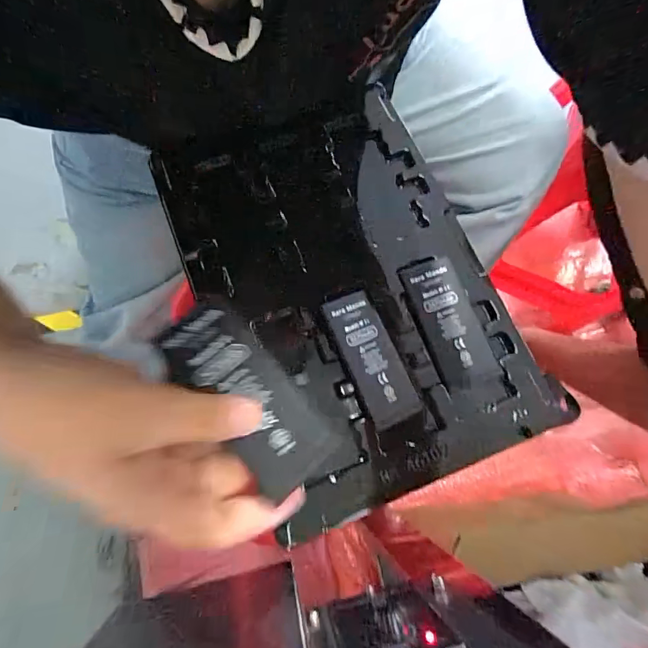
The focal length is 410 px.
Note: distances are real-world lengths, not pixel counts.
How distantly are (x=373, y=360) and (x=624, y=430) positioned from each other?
922 mm

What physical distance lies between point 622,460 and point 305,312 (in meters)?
0.876

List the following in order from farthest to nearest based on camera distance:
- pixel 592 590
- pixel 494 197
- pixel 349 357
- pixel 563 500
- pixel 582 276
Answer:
pixel 582 276 > pixel 563 500 > pixel 592 590 > pixel 494 197 > pixel 349 357

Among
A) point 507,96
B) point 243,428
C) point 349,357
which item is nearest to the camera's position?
point 243,428

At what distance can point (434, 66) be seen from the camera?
1.477ft

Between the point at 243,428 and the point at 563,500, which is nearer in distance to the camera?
the point at 243,428

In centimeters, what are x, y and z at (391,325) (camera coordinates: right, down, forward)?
(5.2, 0.1, 33.3)

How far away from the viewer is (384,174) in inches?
14.51

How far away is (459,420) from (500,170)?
322mm

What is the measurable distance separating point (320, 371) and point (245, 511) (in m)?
0.138

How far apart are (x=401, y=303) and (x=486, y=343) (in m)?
0.071

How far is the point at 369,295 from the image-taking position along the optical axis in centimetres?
33.6

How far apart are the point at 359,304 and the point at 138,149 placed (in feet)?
0.879

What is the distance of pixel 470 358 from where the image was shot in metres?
0.331

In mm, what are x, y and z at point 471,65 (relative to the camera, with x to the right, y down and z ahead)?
(161, -283, 446)

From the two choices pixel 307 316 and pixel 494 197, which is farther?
pixel 494 197

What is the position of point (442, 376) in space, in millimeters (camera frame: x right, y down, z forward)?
(89, 39, 331)

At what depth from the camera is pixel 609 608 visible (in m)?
0.570

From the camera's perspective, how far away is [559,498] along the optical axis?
2.790 ft

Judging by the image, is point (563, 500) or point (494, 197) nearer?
point (494, 197)

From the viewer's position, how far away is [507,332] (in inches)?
13.36

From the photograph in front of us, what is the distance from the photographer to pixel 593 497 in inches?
33.08

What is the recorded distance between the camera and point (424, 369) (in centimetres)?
33.0
